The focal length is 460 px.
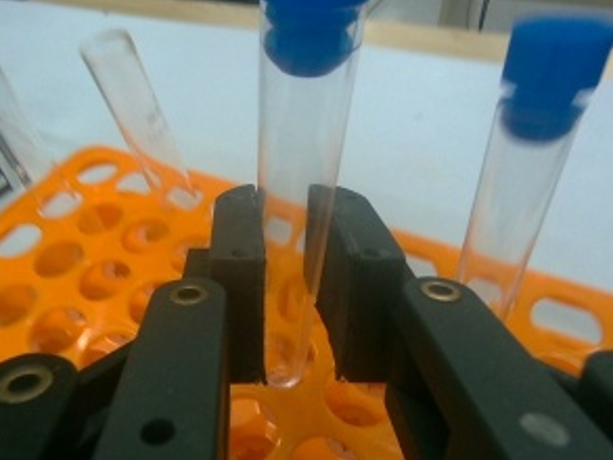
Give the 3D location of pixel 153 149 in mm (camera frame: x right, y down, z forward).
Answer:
(-51, -27, 146)

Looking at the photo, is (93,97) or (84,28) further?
(84,28)

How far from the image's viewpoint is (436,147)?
0.275 meters

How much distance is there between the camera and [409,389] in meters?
0.078

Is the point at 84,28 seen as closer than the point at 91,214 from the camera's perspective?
No

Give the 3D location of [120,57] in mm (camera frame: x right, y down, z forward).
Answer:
(-52, -48, 121)

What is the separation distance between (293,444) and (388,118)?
232 millimetres

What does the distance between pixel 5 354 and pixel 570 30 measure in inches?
6.25

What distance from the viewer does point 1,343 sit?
12.9 cm

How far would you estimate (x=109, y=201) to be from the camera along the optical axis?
17.3 cm

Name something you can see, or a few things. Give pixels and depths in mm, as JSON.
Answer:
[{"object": "blue-capped tube", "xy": [304, 178], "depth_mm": 69}]

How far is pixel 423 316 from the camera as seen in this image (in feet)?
0.233

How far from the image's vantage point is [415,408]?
0.076 meters

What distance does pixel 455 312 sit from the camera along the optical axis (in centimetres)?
7.2

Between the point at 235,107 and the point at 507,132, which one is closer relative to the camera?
the point at 507,132

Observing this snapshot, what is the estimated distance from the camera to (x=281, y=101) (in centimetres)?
6.1

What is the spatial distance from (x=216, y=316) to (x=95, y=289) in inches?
3.90

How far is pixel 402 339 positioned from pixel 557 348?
2.83 inches
